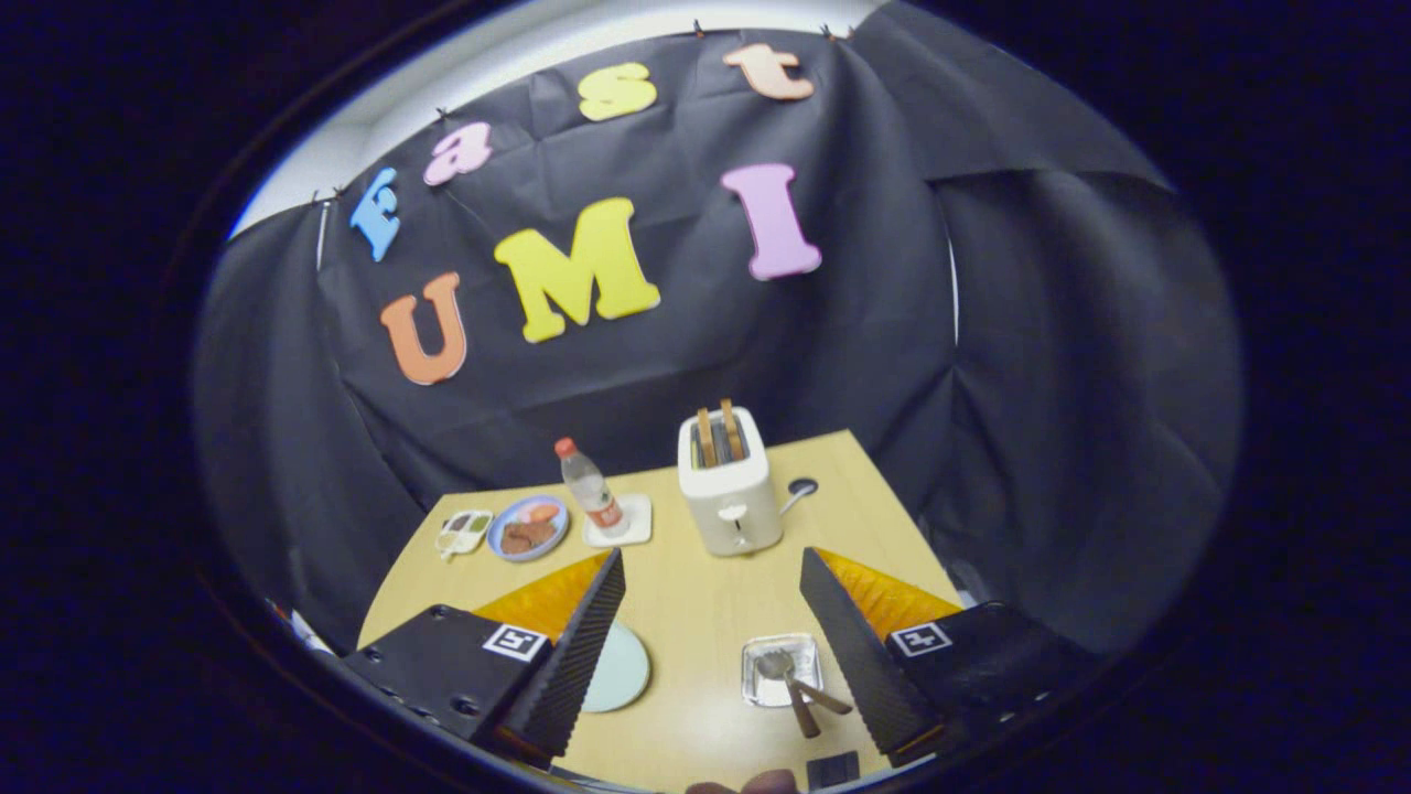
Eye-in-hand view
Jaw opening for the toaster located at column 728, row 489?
About 116 millimetres across.

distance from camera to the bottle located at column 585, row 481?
It's about 530 millimetres away.

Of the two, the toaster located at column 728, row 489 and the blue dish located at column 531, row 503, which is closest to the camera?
That's the toaster.

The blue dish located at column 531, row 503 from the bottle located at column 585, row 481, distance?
Close to 288 millimetres.

